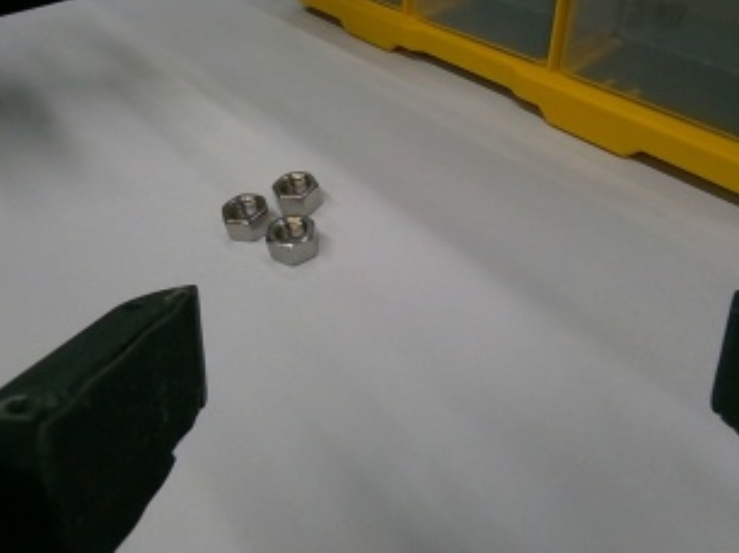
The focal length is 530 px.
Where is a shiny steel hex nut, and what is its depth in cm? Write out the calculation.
Location: (293, 240)
Edge pixels: (266, 240), (317, 240)
Apparent size = 317 - 266 = 51 px
True size ~ 2.2 cm
Depth = focal length * true size / apparent size = 530 * 2.2 / 51 = 22.9 cm
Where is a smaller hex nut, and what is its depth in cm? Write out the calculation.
Location: (245, 211)
Edge pixels: (223, 217), (266, 217)
Apparent size = 266 - 223 = 43 px
True size ~ 2.0 cm
Depth = focal length * true size / apparent size = 530 * 2.0 / 43 = 24.7 cm
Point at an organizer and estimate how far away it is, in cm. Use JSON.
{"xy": [708, 71], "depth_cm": 23.9}
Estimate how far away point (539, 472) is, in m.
0.166
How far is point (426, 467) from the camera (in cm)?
16.9
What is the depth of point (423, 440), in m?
0.175
